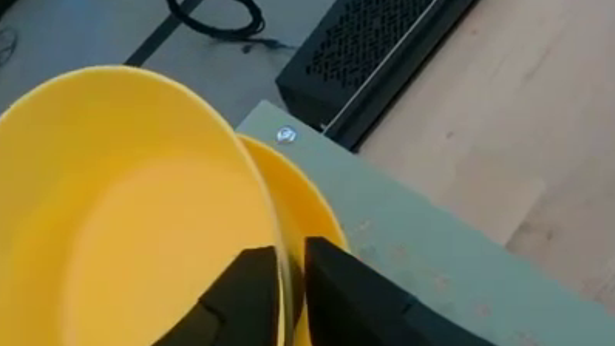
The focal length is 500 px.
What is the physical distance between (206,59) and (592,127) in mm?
1372

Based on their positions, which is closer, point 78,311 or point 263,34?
point 78,311

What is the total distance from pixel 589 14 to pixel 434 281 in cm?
29.2

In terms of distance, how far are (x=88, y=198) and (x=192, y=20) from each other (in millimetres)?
1555

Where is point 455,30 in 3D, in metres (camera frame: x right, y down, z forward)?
(0.110, -0.109, 0.396)

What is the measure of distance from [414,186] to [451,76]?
0.09 meters

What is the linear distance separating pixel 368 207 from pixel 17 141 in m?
0.13

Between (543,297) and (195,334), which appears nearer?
(195,334)

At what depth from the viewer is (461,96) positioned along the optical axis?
37.0 centimetres

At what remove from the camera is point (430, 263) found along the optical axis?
0.18 m

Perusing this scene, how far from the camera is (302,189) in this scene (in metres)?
0.13

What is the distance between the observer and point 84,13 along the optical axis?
1.81 metres

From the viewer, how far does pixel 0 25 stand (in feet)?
6.22

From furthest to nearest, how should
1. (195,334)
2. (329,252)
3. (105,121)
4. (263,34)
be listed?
(263,34) > (105,121) > (329,252) > (195,334)

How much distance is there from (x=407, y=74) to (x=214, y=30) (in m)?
1.31

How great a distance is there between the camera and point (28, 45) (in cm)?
180.1

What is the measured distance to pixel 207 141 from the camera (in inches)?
5.05

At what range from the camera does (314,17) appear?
5.121ft

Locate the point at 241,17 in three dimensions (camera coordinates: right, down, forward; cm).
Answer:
(-21.3, -49.6, 157.8)

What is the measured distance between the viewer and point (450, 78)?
379 millimetres

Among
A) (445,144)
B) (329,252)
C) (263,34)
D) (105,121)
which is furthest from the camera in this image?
(263,34)

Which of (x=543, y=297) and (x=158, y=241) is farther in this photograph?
(x=543, y=297)

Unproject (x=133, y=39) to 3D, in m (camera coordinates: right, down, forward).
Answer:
(-0.613, -0.471, 1.687)
